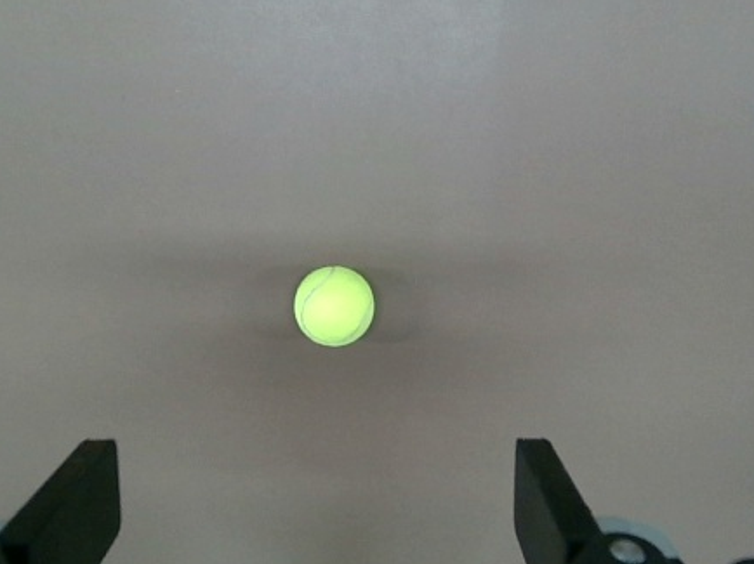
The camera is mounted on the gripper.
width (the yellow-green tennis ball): 2.5 inches
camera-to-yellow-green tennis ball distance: 21.0 inches
